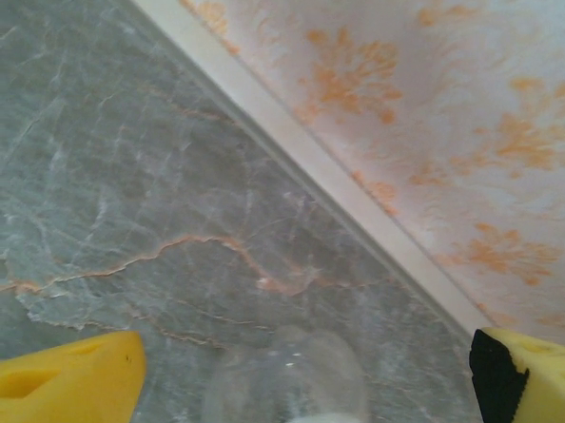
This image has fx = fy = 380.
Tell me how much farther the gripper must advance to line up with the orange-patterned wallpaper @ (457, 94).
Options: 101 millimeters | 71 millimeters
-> 101 millimeters
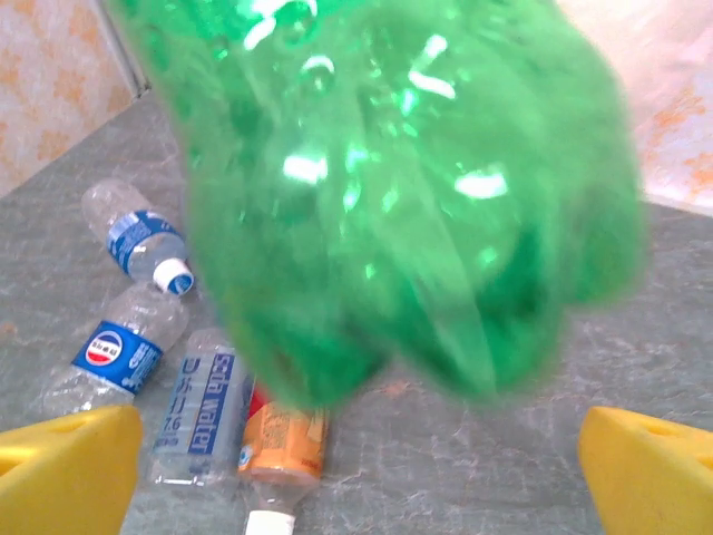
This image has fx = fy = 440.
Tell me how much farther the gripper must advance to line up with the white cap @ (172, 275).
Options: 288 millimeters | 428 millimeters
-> 288 millimeters
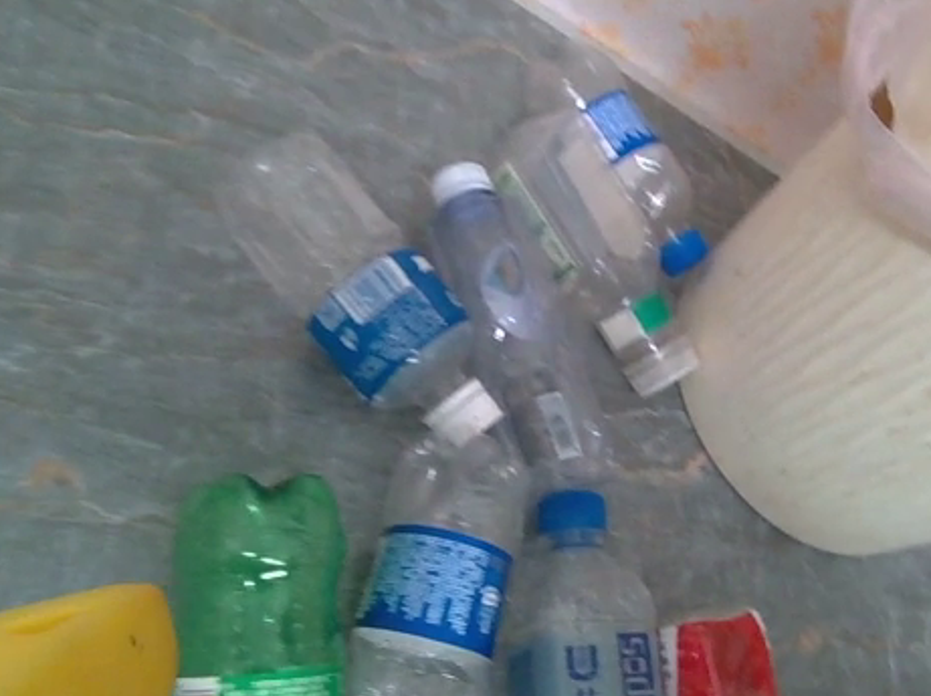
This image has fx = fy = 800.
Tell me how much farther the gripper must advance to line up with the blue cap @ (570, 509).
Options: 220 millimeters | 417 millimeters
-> 220 millimeters
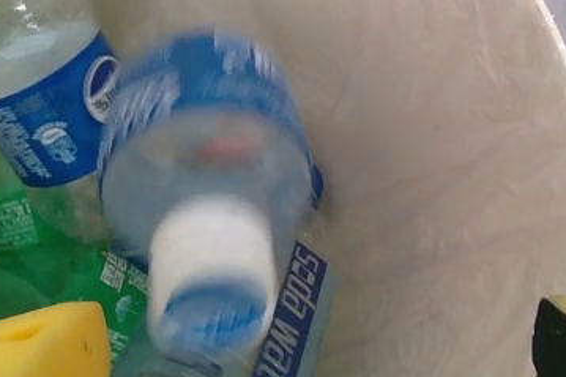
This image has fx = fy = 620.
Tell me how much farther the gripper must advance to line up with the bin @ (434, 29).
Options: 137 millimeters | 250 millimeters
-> 137 millimeters
